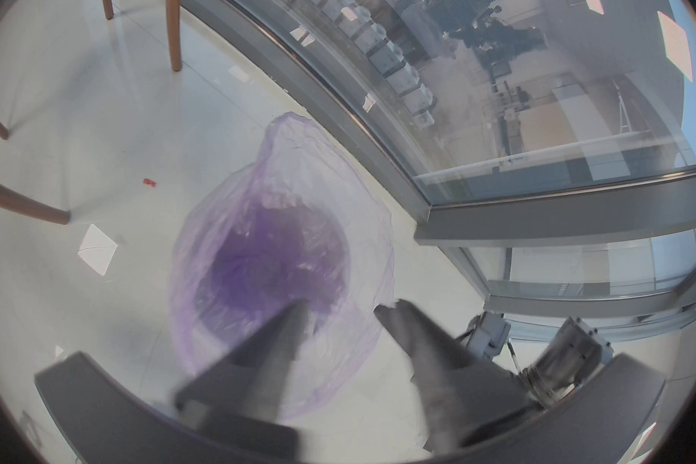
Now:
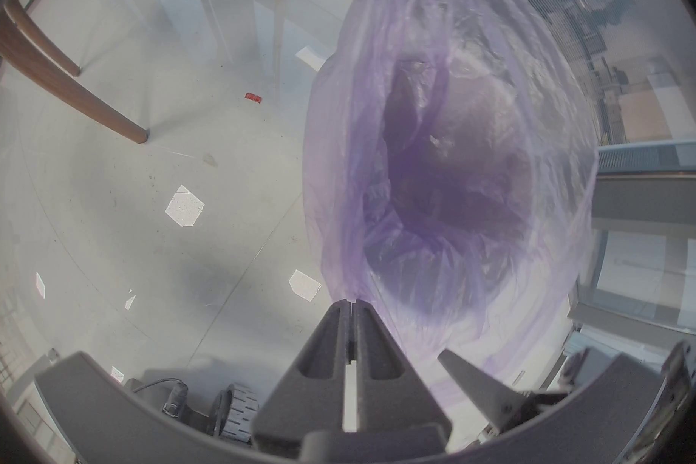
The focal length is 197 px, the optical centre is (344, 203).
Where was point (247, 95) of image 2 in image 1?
[145, 180]
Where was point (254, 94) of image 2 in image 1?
[150, 179]
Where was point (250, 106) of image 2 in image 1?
[148, 190]
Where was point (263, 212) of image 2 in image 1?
[168, 280]
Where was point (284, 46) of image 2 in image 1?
[175, 130]
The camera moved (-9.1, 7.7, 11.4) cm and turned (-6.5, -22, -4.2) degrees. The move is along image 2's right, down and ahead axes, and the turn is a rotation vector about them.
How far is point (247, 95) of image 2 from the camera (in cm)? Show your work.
Same point in image 1: (145, 180)
Lens distortion: too large to triangulate
Depth ≈ 29.8 cm
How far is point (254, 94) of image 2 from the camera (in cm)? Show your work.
Same point in image 1: (150, 179)
Lens distortion: too large to triangulate
Depth ≈ 30.2 cm
